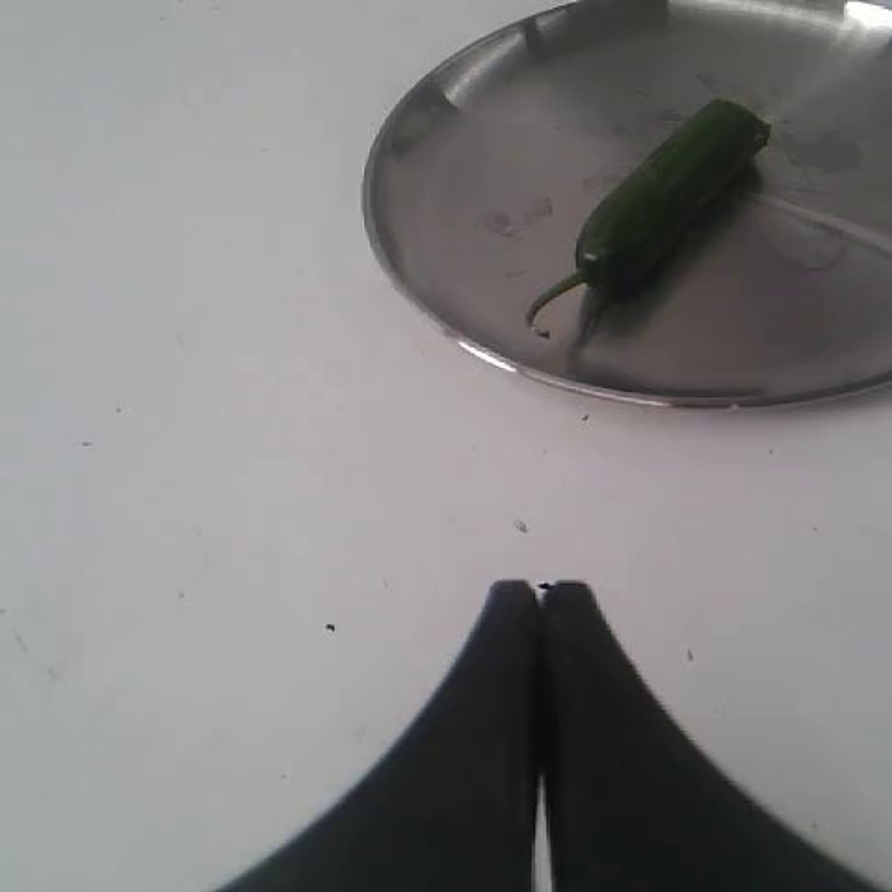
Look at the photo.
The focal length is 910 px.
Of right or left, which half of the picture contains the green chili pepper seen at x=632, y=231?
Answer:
Right
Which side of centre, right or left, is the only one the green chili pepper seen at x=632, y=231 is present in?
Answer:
Right
